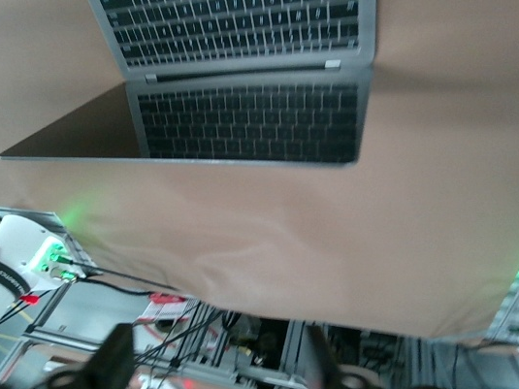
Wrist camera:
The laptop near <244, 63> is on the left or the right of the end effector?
Right.
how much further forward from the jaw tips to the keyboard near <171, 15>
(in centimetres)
26.5 cm.
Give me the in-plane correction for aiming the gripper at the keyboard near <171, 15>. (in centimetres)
6.7 cm to the left, then 23.2 cm up.
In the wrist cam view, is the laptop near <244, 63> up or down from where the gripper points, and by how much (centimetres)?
18.4 cm up.
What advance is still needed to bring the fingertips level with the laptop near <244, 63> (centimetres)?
27.5 cm.
